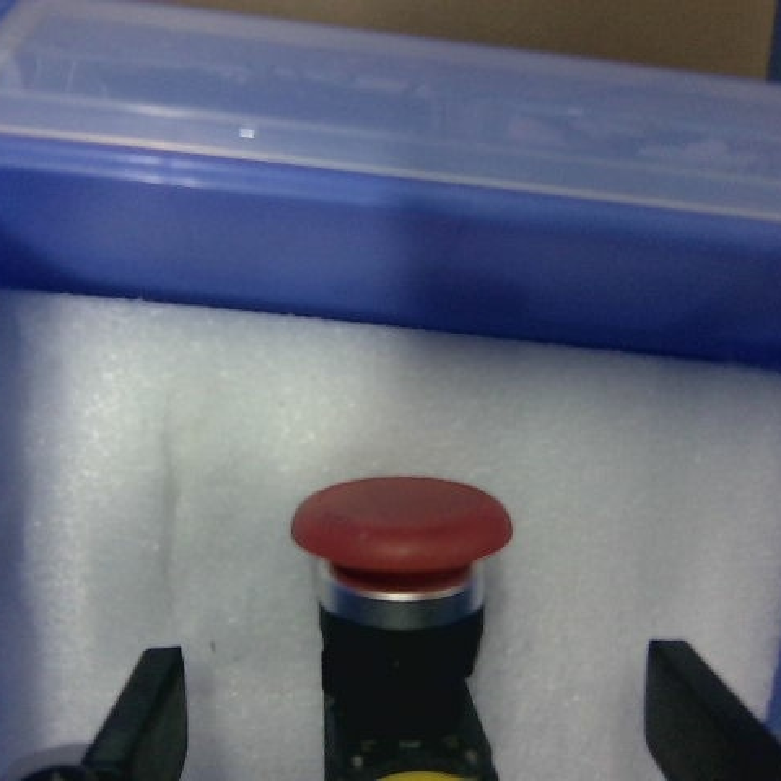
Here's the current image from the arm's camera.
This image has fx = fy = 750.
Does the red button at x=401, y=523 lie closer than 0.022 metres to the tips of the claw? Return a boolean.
false
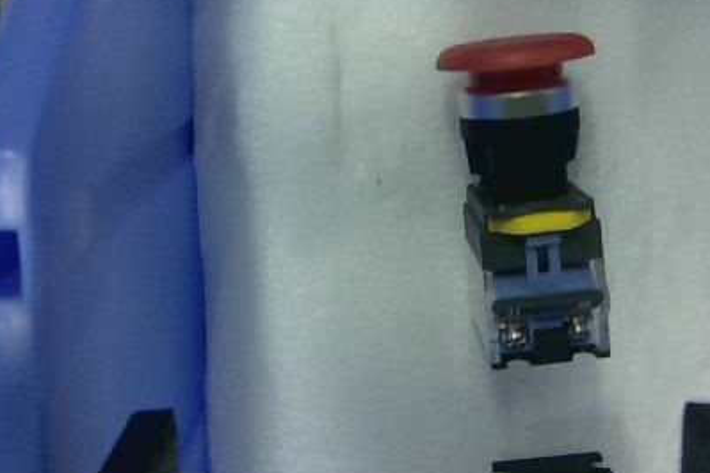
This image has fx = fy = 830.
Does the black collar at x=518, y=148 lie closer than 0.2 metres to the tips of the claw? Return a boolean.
true
